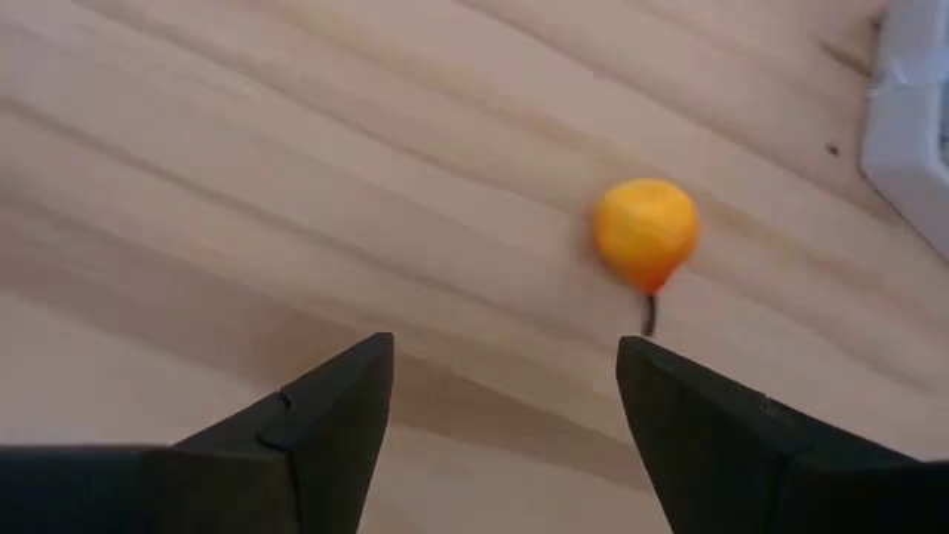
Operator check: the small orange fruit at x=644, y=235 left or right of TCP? right
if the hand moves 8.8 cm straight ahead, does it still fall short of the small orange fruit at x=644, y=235 no
